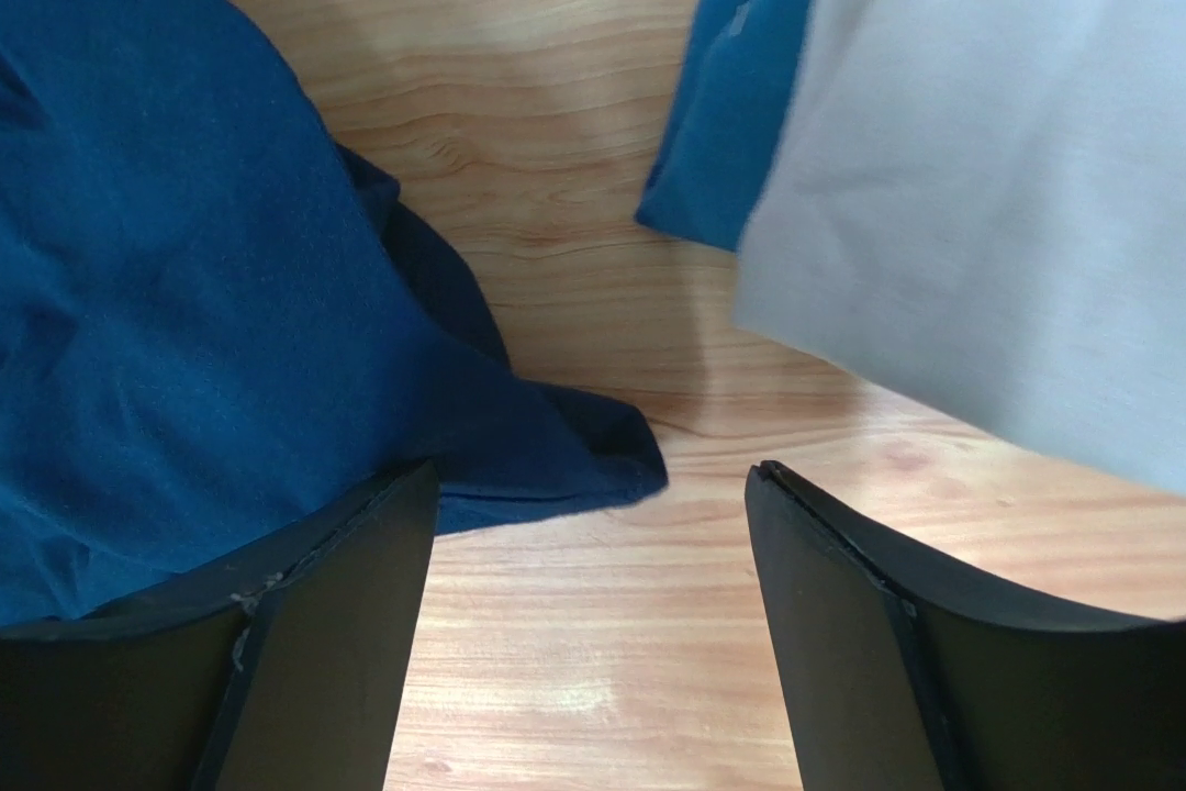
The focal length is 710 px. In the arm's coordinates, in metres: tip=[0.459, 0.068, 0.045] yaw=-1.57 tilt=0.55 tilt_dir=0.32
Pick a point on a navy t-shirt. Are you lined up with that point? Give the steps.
Navy t-shirt: pixel (93, 297)
Spot straight below the gripper: (599, 449)
Error right in the picture: about -0.123 m
Error up in the picture: about 0.032 m
Picture right, in the arm's axes = (cos(yaw), sin(yaw)) = (cos(-1.57), sin(-1.57)) = (0.001, -1.000)
Picture up, in the arm's axes = (-sin(yaw), cos(yaw)) = (1.000, 0.001)
Move = error right * picture right + error up * picture up = -0.123 * (0.001, -1.000) + 0.032 * (1.000, 0.001) = (0.032, 0.123) m
Target = tip + move = (0.459, 0.068) + (0.032, 0.123) = (0.491, 0.191) m
Distance to move = sqrt(0.032^2 + 0.123^2) = 0.127 m
Lined up (within 0.02 m)? 0.127 >= 0.02, so no
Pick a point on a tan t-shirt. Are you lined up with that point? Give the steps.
Tan t-shirt: pixel (1053, 213)
Spot straight below the gripper: (599, 449)
Error right in the picture: about 0.069 m
Error up in the picture: about 0.057 m
Picture right, in the arm's axes = (cos(yaw), sin(yaw)) = (cos(-1.57), sin(-1.57)) = (0.001, -1.000)
Picture up, in the arm's axes = (-sin(yaw), cos(yaw)) = (1.000, 0.001)
Move = error right * picture right + error up * picture up = 0.069 * (0.001, -1.000) + 0.057 * (1.000, 0.001) = (0.057, -0.069) m
Target = tip + move = (0.459, 0.068) + (0.057, -0.069) = (0.516, -0.001) m
Distance to move = sqrt(0.057^2 + (-0.069)^2) = 0.089 m
Lined up (within 0.02 m)? 0.089 >= 0.02, so no
